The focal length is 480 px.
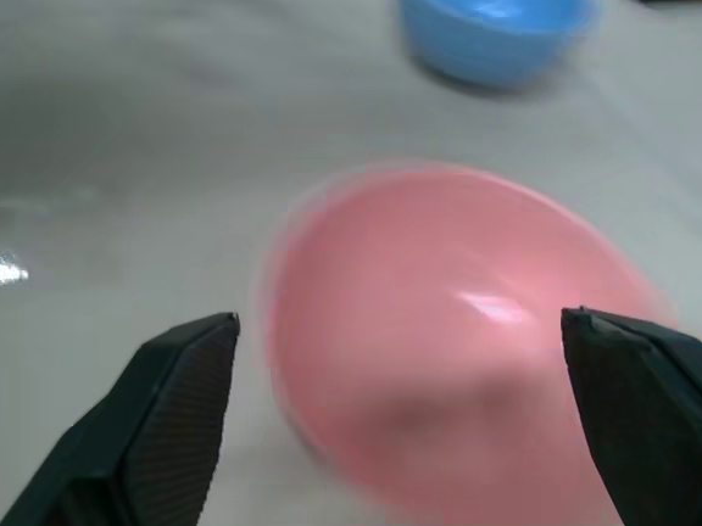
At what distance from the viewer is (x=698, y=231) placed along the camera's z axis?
267mm

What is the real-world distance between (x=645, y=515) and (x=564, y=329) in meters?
0.038

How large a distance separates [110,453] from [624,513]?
77 millimetres

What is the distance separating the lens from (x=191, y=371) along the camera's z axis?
2.98 inches

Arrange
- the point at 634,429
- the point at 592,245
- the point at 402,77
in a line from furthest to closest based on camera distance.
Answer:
the point at 402,77 → the point at 592,245 → the point at 634,429

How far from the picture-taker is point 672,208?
276 millimetres

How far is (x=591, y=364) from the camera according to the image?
0.284 feet

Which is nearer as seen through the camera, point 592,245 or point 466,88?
point 592,245

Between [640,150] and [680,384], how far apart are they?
0.291 m

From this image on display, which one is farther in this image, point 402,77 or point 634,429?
point 402,77

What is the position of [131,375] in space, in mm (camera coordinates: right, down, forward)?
(-32, 17, 71)

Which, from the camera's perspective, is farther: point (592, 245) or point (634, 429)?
point (592, 245)

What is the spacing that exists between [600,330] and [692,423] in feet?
0.086

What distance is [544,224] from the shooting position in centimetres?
21.9

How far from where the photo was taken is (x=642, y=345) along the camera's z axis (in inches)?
2.88

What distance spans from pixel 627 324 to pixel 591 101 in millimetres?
298

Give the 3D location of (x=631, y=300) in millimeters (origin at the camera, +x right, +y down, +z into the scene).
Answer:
(119, 16, 200)

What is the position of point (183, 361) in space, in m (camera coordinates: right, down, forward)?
(-0.026, 0.015, 0.073)

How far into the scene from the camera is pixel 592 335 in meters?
0.087

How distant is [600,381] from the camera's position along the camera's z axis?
83mm

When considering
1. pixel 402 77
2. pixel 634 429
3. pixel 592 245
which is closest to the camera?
pixel 634 429

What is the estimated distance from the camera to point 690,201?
0.283m

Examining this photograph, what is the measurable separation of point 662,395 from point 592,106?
311 mm
